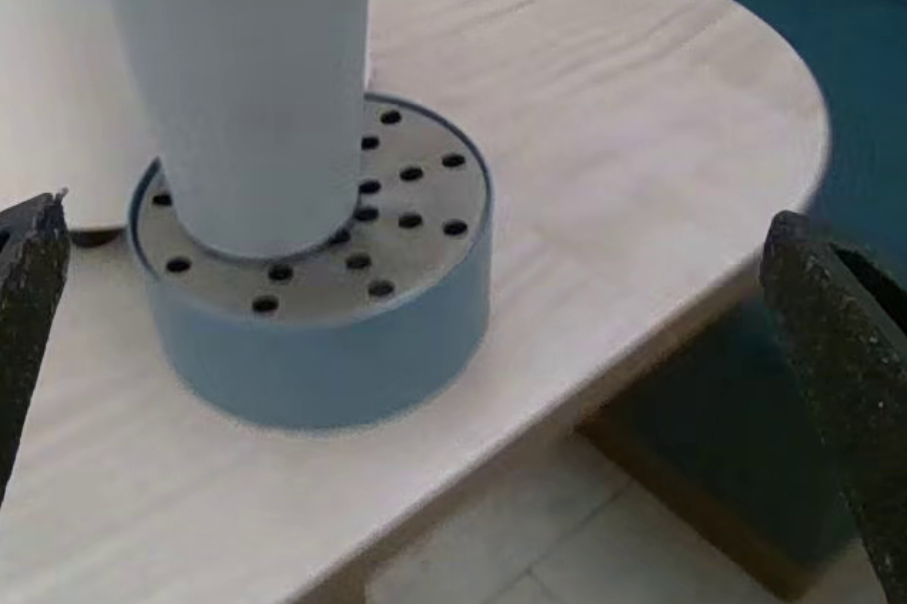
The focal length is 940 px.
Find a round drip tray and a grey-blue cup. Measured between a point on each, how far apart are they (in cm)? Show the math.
Round drip tray: pixel (330, 351), depth ≈ 27.5 cm
Grey-blue cup: pixel (253, 54), depth ≈ 23.7 cm
Difference across the image ≈ 8.1 cm
Depth difference = 27.5 - 23.7 = 3.8 cm
Distance = √(difference across the image² + depth difference²) = √(8.1² + 3.8²) = 8.9 cm
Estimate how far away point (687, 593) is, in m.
0.975
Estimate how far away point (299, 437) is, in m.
0.297
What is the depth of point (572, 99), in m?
0.422
